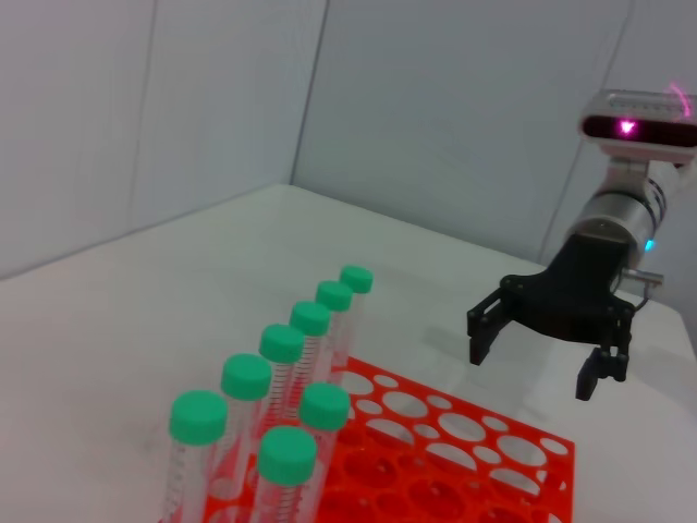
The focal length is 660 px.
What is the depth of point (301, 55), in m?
0.90
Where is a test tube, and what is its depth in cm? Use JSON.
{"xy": [199, 411], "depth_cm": 25.1}
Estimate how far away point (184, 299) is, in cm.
58.1
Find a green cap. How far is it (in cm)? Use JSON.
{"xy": [289, 449], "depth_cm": 24.1}
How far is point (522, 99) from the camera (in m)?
0.88
